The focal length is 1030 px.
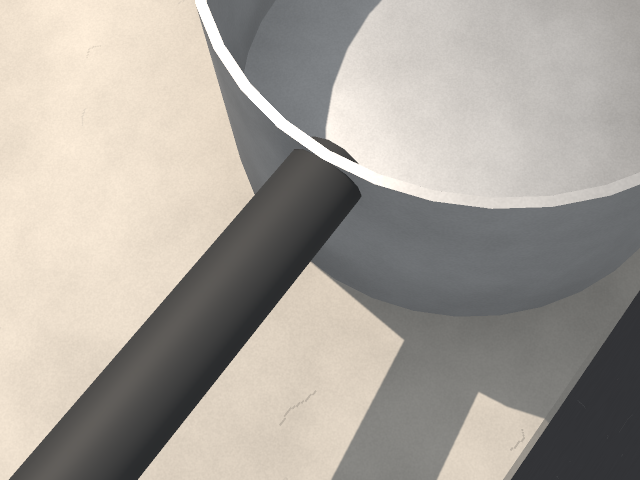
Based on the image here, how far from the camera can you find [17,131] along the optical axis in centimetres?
37.4

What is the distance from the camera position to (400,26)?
381 mm

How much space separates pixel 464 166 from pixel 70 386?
15.3 cm

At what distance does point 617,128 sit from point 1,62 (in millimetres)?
227

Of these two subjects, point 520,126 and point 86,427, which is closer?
point 86,427

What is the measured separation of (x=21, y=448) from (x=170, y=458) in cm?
4.8

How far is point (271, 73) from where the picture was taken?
1.231 feet

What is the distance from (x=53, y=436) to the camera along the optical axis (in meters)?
0.221

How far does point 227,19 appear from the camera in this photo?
0.339 m

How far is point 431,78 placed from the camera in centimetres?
37.3

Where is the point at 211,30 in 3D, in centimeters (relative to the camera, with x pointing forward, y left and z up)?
(27.6, 2.9, 5.6)

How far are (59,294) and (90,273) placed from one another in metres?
0.012

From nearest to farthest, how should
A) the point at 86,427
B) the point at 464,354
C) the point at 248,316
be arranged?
the point at 86,427
the point at 248,316
the point at 464,354

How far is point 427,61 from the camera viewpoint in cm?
37.5

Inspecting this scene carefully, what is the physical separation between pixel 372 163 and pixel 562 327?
0.281 feet

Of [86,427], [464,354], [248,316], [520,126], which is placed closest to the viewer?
[86,427]

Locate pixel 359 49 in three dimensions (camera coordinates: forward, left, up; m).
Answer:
(0.378, -0.014, 0.070)

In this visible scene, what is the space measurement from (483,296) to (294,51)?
0.394 ft

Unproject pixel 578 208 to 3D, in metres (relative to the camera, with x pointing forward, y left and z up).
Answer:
(0.258, -0.065, 0.008)

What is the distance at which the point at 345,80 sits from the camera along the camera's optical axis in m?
0.373

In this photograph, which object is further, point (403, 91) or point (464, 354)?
point (403, 91)

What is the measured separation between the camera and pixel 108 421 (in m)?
0.221
